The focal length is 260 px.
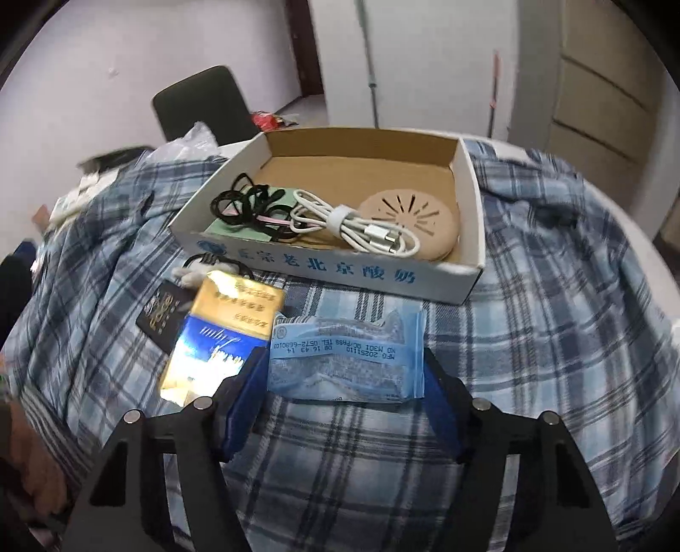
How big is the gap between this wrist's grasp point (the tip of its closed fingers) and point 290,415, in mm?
47

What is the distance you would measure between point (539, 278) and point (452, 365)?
0.11 meters

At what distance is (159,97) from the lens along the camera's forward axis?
61.6 centimetres

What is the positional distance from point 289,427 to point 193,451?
0.09 m

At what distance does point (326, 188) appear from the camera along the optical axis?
0.25 metres

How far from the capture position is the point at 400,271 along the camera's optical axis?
0.487 ft

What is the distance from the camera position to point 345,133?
26.1 cm

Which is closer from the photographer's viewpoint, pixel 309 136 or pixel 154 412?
pixel 154 412

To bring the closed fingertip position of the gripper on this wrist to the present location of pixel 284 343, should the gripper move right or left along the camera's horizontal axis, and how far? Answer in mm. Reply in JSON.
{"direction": "left", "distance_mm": 28}

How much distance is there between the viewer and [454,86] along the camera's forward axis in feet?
2.88

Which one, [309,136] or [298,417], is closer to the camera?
[298,417]

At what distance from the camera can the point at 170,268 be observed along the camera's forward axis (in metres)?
0.22

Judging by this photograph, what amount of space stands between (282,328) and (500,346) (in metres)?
0.13

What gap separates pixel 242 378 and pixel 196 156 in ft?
1.27

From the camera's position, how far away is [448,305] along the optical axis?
164 millimetres

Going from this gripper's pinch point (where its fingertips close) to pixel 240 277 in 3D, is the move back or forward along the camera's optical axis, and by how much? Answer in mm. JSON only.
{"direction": "forward", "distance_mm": 24}

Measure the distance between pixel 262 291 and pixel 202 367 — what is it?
59 mm

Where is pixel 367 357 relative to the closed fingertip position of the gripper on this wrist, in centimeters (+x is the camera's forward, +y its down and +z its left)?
(-0.6, 0.0, -1.3)

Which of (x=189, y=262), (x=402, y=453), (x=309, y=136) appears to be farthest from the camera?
(x=309, y=136)

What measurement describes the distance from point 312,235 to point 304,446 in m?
0.16

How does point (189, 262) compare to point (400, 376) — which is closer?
point (400, 376)

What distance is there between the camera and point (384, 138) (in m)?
0.25

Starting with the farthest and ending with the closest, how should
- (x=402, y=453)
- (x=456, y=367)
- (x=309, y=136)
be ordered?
1. (x=309, y=136)
2. (x=456, y=367)
3. (x=402, y=453)

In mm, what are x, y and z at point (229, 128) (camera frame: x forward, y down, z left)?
(861, -633, 446)

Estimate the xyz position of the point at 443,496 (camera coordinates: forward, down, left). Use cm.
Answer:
(9.4, 11.0, -5.4)

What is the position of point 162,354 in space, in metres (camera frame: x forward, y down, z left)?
(0.162, 0.054, 0.136)

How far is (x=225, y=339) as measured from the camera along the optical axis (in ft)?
0.44
